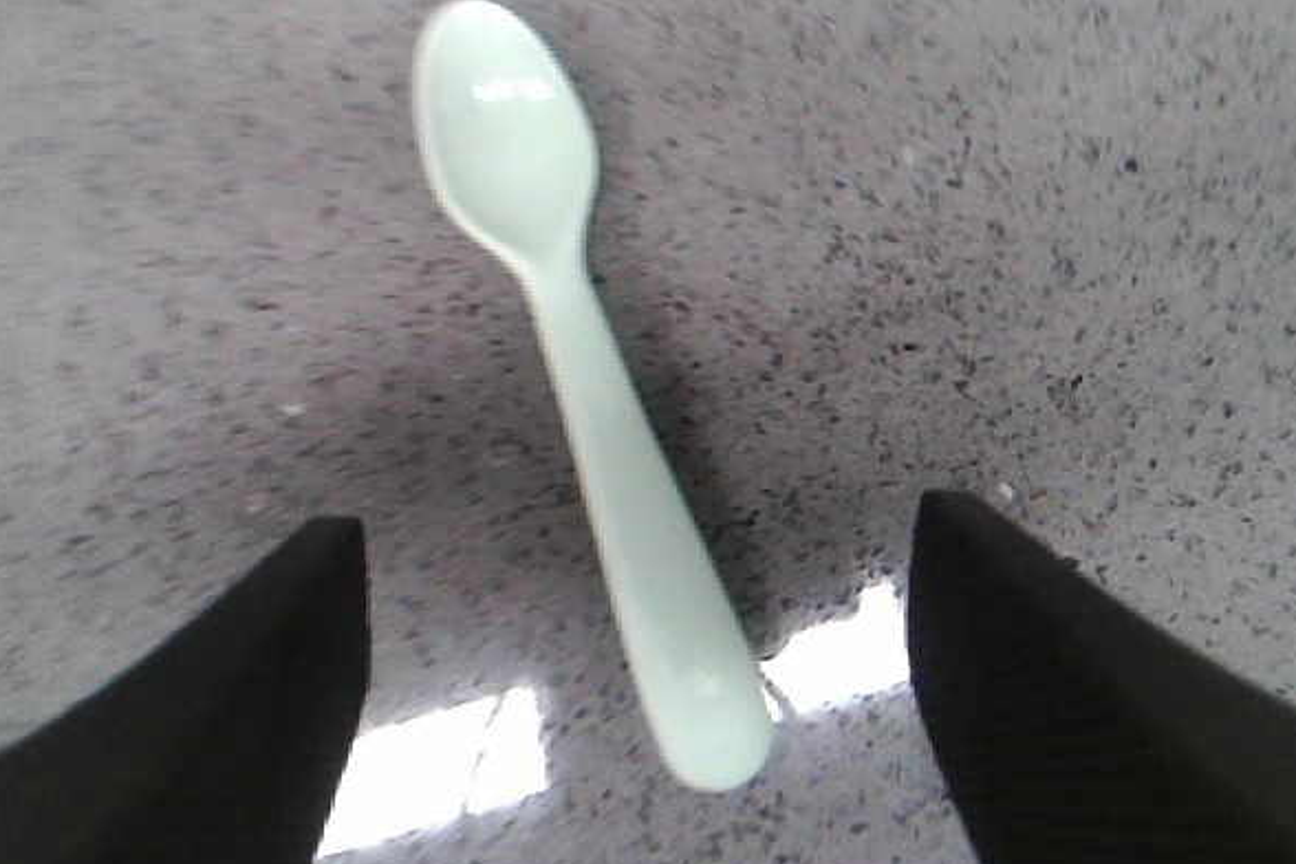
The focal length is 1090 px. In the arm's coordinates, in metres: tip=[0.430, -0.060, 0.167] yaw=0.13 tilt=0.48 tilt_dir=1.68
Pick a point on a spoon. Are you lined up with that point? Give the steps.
Spoon: at (582, 384)
Going straight down, the gripper lands at: (617, 502)
Error right in the image ≈ -0.007 m
Error up in the image ≈ 0.023 m
Image right, in the arm's axes = (cos(yaw), sin(yaw)) = (cos(0.13), sin(0.13)) = (0.992, 0.130)
Image up, in the arm's axes = (-sin(yaw), cos(yaw)) = (-0.130, 0.992)
Move = error right × image right + error up × image up = -0.007 × (0.992, 0.130) + 0.023 × (-0.130, 0.992) = (-0.010, 0.022) m
Goal = tip + move = (0.430, -0.060) + (-0.010, 0.022) = (0.420, -0.038) m
Length of the move = √((-0.010)² + 0.022²) = 0.024 m
Lined up (within 0.02 m)? 0.024 ≥ 0.02, so no
